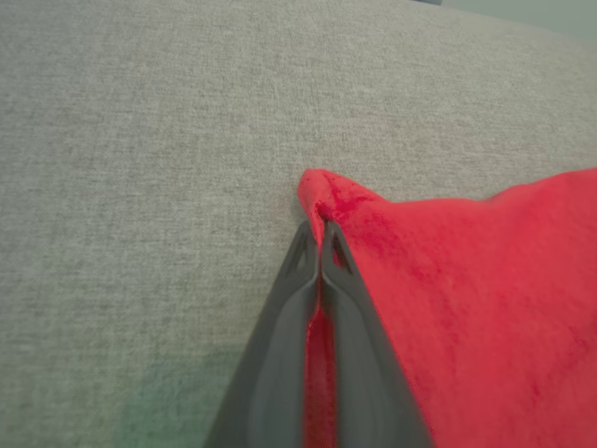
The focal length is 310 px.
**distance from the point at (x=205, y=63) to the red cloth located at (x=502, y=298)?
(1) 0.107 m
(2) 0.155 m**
2

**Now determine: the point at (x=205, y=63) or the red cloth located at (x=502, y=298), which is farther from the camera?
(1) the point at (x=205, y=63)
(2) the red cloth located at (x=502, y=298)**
1

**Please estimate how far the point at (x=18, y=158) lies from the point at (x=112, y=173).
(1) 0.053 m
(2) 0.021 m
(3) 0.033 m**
3

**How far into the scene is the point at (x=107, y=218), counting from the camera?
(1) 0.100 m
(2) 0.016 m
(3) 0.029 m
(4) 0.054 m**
1

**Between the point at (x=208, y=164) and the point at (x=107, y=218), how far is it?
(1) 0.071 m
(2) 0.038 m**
2

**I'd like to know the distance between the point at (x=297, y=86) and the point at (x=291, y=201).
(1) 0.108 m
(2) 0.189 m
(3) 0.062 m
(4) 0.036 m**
3

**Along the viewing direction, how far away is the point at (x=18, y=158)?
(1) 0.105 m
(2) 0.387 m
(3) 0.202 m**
1

